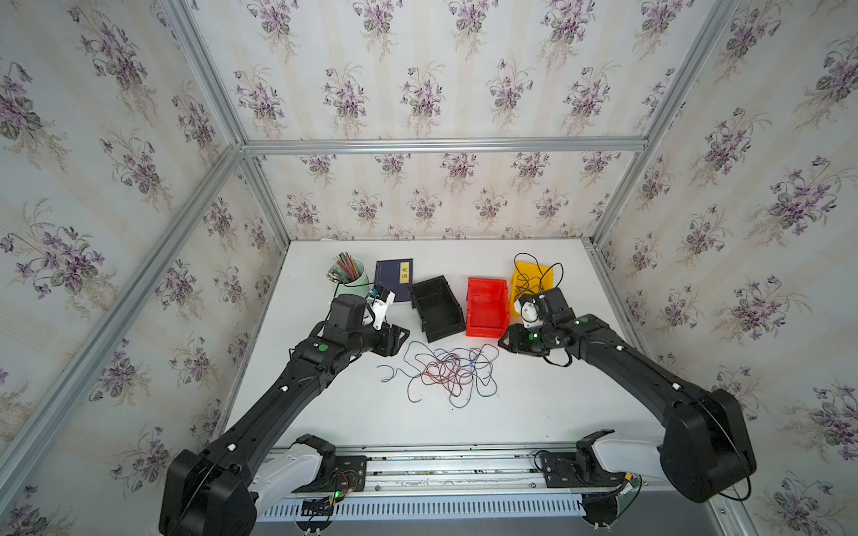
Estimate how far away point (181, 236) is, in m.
0.703
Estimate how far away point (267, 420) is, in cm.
45.4
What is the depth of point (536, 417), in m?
0.829
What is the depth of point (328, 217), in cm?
119.2
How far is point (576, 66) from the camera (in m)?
0.840
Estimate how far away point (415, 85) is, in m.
0.874
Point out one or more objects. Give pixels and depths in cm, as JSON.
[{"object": "red wire", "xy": [454, 374], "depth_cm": 89.2}, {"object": "coloured pencils bundle", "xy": [344, 268], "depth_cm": 97.3}]
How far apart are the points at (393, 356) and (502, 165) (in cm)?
70.9
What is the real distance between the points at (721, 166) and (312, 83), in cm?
103.9
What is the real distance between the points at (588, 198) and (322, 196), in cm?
92.5
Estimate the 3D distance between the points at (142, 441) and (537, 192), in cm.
121.7
